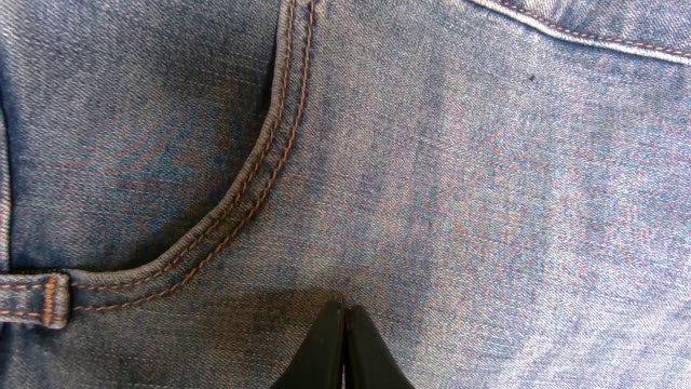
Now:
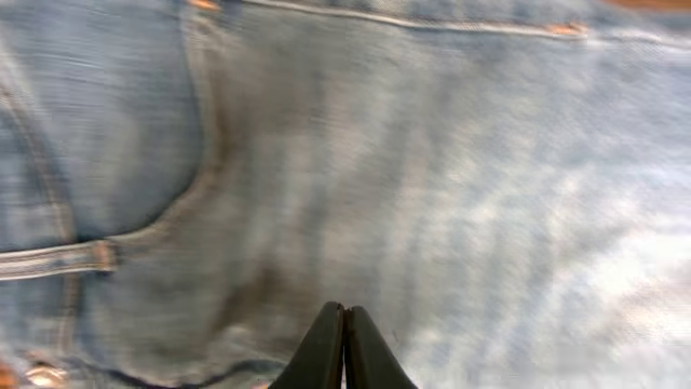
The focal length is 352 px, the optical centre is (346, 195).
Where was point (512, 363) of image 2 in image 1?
out of view
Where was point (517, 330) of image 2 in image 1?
out of view
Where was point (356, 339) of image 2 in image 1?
on the gripper
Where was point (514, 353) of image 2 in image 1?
out of view
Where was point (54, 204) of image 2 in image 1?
out of view
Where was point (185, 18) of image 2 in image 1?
out of view
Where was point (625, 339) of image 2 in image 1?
out of view
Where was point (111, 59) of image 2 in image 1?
out of view
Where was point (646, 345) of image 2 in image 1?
out of view
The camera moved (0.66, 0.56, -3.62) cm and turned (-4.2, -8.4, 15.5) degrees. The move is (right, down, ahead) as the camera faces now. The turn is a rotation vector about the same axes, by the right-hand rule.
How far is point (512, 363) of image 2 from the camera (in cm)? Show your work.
In image 1: out of view, so can't triangulate
Estimated depth: about 20.0 cm
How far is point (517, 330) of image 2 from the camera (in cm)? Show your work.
In image 1: out of view, so can't triangulate
Estimated depth: about 19.6 cm
